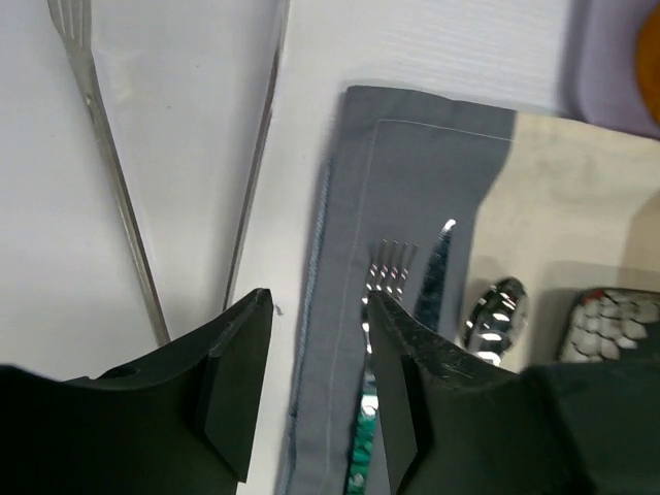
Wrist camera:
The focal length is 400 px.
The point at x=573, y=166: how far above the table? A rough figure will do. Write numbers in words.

fifteen millimetres

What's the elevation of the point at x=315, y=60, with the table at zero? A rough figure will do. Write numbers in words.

zero millimetres

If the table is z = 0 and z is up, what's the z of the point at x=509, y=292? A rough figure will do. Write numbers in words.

twenty millimetres

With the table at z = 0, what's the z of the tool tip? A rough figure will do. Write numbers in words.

one hundred millimetres

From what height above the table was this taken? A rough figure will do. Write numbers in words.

two hundred forty-seven millimetres

